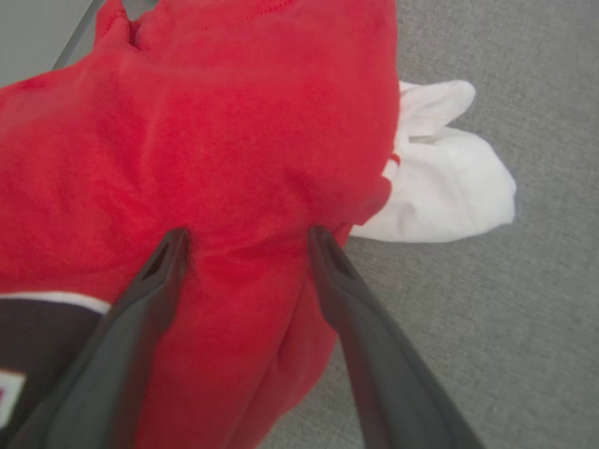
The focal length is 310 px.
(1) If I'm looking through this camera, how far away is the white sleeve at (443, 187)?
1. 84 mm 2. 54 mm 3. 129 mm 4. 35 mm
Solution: 3
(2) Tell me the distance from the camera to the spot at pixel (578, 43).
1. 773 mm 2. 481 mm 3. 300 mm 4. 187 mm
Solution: 4
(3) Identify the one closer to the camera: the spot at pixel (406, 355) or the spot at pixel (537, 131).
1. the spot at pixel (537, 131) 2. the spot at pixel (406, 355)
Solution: 2
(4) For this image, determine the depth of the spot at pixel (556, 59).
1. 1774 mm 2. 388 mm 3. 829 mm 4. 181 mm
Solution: 4
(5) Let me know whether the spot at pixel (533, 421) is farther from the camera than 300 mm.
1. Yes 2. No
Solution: 2
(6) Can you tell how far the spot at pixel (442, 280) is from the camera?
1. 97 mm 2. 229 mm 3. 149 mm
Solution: 3
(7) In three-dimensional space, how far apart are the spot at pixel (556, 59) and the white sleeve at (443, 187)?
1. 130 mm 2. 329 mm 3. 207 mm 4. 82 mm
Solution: 1
